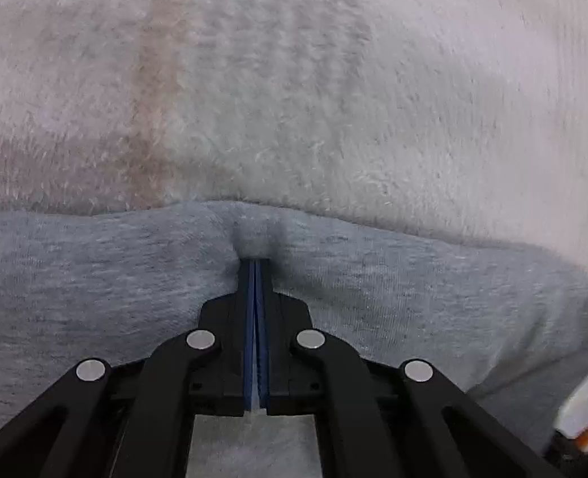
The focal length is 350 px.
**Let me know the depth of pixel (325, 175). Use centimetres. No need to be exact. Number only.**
11

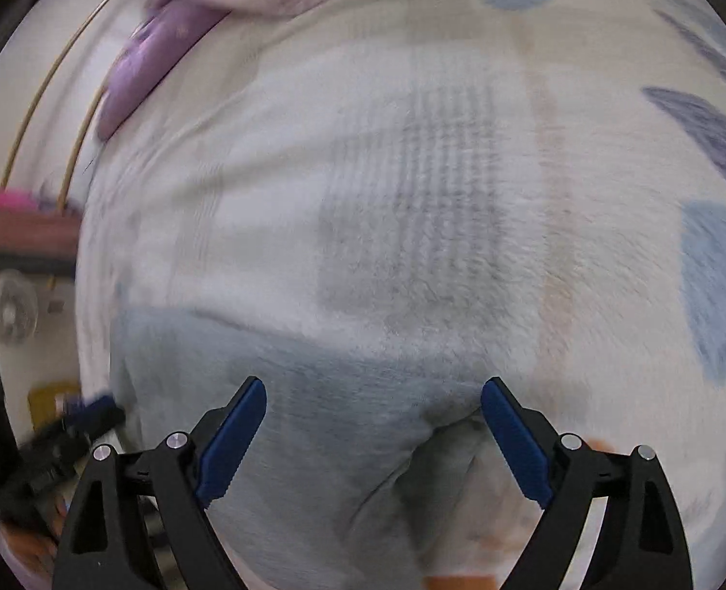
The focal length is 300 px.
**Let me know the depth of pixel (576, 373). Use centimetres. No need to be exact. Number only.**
9

